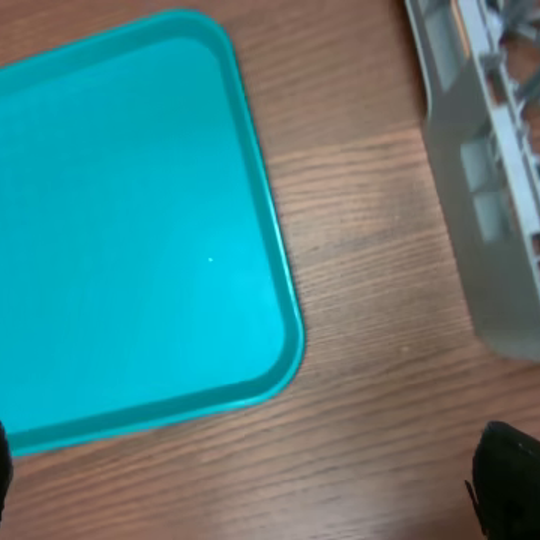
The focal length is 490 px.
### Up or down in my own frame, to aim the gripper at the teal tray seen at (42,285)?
Down.

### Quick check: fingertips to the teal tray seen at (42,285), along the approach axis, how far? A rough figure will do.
~27 centimeters.

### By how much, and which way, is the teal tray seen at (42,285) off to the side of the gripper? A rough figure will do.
16 centimeters left.

